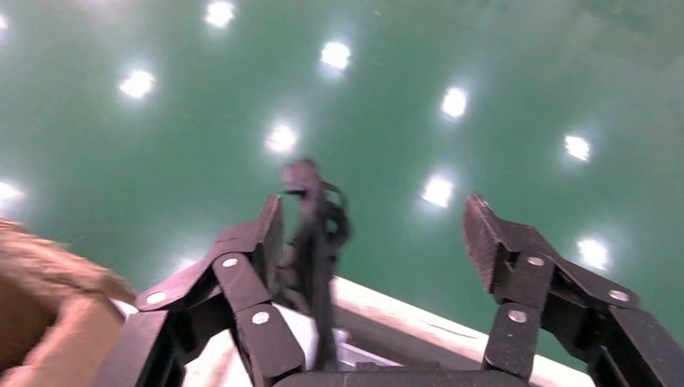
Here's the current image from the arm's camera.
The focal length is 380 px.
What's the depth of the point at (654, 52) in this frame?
Roughly 2804 millimeters from the viewpoint.
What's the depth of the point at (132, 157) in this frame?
Roughly 1426 millimeters from the viewpoint.
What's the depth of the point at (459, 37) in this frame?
Roughly 2572 millimeters from the viewpoint.
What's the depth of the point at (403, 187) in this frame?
Roughly 1677 millimeters from the viewpoint.
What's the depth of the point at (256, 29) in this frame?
Roughly 2086 millimeters from the viewpoint.
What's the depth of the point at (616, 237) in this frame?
Roughly 1781 millimeters from the viewpoint.
